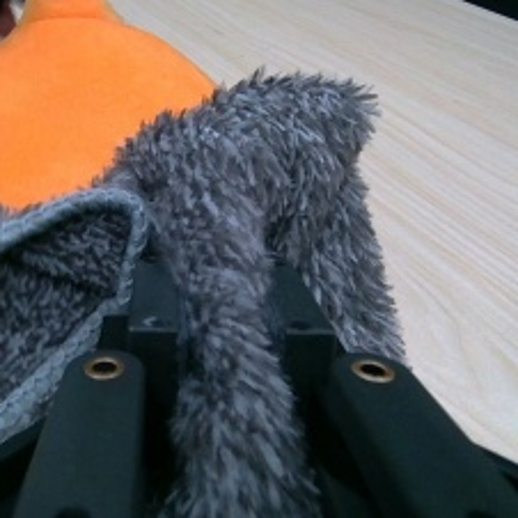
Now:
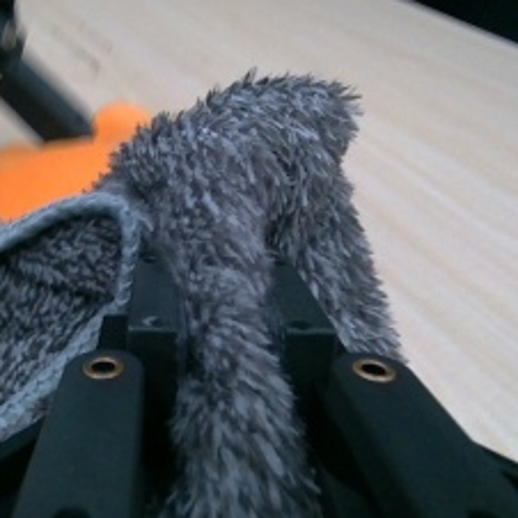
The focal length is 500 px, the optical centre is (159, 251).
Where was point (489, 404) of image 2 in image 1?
[502, 334]
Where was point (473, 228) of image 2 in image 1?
[481, 182]
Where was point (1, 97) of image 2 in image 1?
moved
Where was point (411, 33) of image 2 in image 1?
[414, 9]
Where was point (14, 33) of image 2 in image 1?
out of view
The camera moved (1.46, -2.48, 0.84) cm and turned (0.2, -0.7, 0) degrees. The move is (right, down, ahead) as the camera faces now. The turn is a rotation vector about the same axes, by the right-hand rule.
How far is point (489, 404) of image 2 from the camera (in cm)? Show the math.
Same point in image 1: (502, 334)
Lens distortion: small
With the camera's turn undone = (502, 334) rotated by (-0.2, 0.7, 0) degrees = (511, 337)
Parallax in y = 337 - 404 = -67 px
Pixels from centre = 337 - 251 = 86 px
Depth = (focal length × move down - pixels from centre × move ahead) / parallax = (500 × (-2.48) - 86 × 0.84) / (-67) = (-1240 - 72.24) / (-67) = -1312.24 / (-67) = 19.6 cm
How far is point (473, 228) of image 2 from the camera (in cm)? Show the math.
Same point in image 1: (481, 182)
Lens distortion: small
With the camera's turn undone = (481, 182) rotated by (-0.2, 0.7, 0) degrees = (490, 183)
Parallax in y = 183 - 228 = -45 px
Pixels from centre = 183 - 251 = -68 px
Depth = (focal length × move down - pixels from centre × move ahead) / parallax = (500 × (-2.48) - (-68) × 0.84) / (-45) = (-1240 - (-57.12)) / (-45) = -1182.88 / (-45) = 26.3 cm
